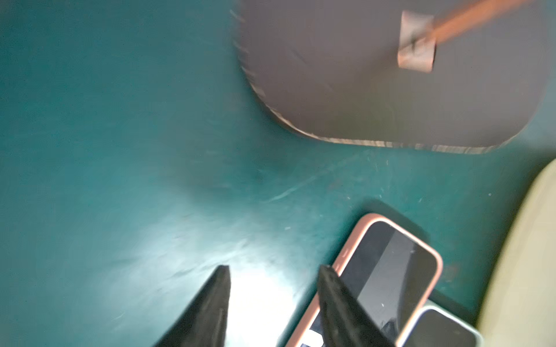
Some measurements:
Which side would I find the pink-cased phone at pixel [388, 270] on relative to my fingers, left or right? Right
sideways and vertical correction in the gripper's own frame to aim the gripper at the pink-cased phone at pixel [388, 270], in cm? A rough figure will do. 8 centimeters right; 4 centimeters down
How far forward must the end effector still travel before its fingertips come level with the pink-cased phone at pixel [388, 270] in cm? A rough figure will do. 3 centimeters
